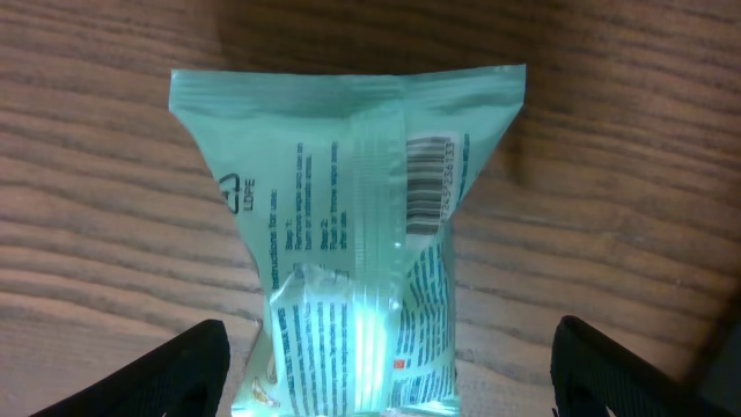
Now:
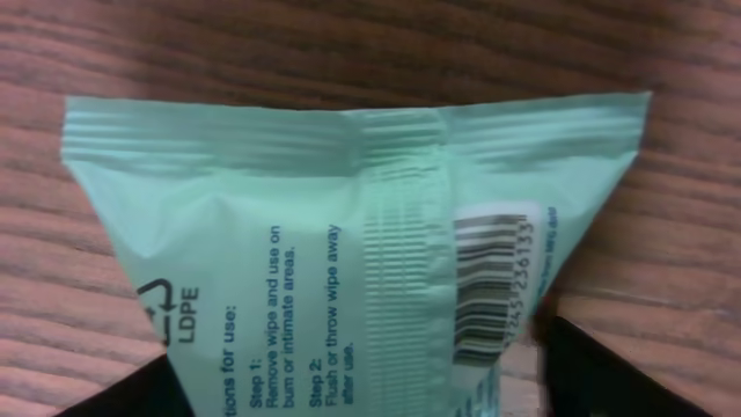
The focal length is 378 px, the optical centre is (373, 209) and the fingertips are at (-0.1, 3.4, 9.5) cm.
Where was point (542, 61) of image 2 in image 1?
[474, 51]
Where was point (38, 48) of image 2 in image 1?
[136, 44]
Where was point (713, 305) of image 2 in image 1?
[612, 229]
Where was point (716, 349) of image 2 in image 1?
[617, 264]
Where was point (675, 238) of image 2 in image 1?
[578, 177]
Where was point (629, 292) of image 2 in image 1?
[550, 219]
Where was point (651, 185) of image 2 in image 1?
[557, 138]
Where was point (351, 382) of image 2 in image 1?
[345, 235]
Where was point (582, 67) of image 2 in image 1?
[502, 55]
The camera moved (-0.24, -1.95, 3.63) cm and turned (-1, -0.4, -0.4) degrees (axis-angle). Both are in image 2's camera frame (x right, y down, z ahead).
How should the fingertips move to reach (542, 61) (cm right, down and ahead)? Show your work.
Match in image 1: (474, 51)
Lens distortion: small
With the camera's turn undone = (474, 51) rotated by (1, 0.4, 0.4) degrees = (479, 44)
Shift in x = 479 - 542 = -63 px
Pixels from centre = 479 - 373 = 106 px
Depth = (focal length · move right - pixels from centre · move ahead) / shift = (378 · (-0.24) - 106 · 3.63) / (-63) = (-90.72 - 384.78) / (-63) = -475.5 / (-63) = 7.5 cm
Right of the camera = (x - centre x) · depth / focal length = (542 - 373) · 7.5 / 378 = 3.4 cm
Down from the camera = (y - centre y) · depth / focal length = (61 - 209) · 7.5 / 378 = -2.9 cm
From the fingertips = (right, down, depth) - fingertips = (3.4, -2.9, 7.5) - (-0.1, 3.4, 9.5) = (3.5, -6.3, -2.0) cm
Between the fingers? no
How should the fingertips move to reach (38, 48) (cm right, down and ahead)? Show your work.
Match in image 1: (136, 44)
Lens distortion: small
With the camera's turn undone = (136, 44) rotated by (1, 0.4, 0.4) degrees = (139, 35)
Shift in x = 139 - 38 = 101 px
Pixels from centre = 139 - 373 = -234 px
Depth = (focal length · move right - pixels from centre · move ahead) / shift = (378 · (-0.24) - (-234) · 3.63) / 101 = (-90.72 - (-849.42)) / 101 = 758.7 / 101 = 7.5 cm
Right of the camera = (x - centre x) · depth / focal length = (38 - 373) · 7.5 / 378 = -6.6 cm
Down from the camera = (y - centre y) · depth / focal length = (48 - 209) · 7.5 / 378 = -3.2 cm
From the fingertips = (right, down, depth) - fingertips = (-6.6, -3.2, 7.5) - (-0.1, 3.4, 9.5) = (-6.5, -6.6, -2.0) cm
Between the fingers? no
